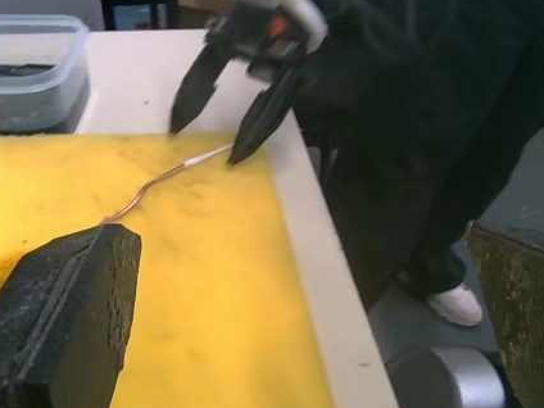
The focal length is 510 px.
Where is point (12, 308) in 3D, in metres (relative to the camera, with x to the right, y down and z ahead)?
(-0.033, 0.013, 0.063)

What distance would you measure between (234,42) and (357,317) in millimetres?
194

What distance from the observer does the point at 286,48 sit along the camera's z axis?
1.086ft

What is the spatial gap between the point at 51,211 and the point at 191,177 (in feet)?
0.294

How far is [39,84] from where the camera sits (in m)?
0.363

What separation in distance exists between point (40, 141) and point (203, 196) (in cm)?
13.9

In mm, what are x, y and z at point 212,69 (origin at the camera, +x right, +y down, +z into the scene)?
(-42, -95, 357)

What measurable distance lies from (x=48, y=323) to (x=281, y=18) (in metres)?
0.286

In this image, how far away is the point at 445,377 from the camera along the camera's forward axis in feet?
1.127

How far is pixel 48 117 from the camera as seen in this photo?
382 mm

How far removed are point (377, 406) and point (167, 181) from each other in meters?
0.190

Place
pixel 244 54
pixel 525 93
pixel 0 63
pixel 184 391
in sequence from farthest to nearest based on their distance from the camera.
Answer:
pixel 525 93 > pixel 0 63 > pixel 244 54 > pixel 184 391

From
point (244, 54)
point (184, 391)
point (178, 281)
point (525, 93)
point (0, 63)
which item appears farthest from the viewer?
point (525, 93)

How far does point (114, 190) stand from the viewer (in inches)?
12.67

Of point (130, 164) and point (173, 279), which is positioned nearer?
point (173, 279)

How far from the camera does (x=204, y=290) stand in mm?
261

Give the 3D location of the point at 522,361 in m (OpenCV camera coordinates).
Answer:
(0.040, 0.025, 0.082)

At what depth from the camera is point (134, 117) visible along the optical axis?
0.422 meters

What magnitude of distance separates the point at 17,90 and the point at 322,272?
25.4 centimetres

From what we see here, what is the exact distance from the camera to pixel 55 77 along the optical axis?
37.4 cm

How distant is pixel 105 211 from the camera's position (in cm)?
30.5

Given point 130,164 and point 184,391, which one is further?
point 130,164
